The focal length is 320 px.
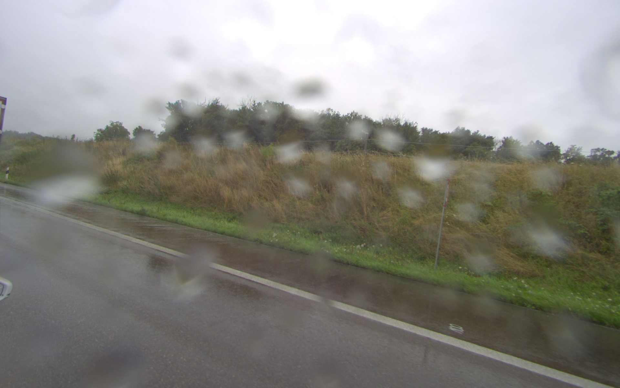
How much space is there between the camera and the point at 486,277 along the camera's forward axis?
826 centimetres

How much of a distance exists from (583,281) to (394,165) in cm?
950

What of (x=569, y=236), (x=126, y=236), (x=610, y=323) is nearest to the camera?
(x=610, y=323)

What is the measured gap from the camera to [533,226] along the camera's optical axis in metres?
11.0

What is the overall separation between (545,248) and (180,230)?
12178mm

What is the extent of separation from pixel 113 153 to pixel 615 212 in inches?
1351

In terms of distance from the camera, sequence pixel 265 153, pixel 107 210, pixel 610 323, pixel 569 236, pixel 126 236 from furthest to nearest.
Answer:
pixel 265 153
pixel 107 210
pixel 569 236
pixel 126 236
pixel 610 323

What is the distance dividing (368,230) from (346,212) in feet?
6.06

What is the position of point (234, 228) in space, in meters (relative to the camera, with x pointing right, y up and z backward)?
(-2.95, -0.94, -12.18)

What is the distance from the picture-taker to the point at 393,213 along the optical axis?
13.1 m

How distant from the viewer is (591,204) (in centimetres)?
1111

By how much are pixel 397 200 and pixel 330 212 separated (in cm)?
296

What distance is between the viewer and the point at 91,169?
25616 mm

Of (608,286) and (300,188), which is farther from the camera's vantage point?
(300,188)

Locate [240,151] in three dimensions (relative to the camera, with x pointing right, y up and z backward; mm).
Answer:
(-5150, 3565, -22991)

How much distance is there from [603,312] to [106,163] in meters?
32.1

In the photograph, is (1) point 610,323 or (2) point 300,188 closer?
(1) point 610,323

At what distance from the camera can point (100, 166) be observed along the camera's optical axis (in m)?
26.9

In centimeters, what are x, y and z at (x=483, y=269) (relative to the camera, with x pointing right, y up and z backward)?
(537, -201, -995)

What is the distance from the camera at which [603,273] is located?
8890 mm

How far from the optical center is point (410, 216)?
1253 cm

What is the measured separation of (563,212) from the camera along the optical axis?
11.1m
